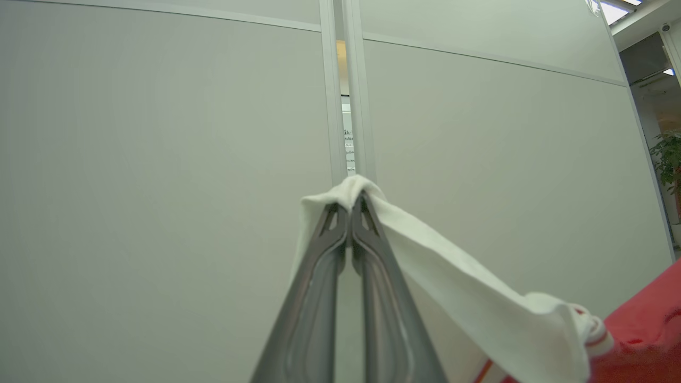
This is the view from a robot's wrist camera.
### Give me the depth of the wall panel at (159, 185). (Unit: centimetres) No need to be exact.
41 cm

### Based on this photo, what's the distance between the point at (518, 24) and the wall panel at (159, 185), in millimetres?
949 mm

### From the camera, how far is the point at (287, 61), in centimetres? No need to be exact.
51 cm

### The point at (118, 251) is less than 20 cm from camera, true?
No

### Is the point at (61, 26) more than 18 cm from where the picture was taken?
Yes

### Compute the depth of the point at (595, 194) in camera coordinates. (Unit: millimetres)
640 mm

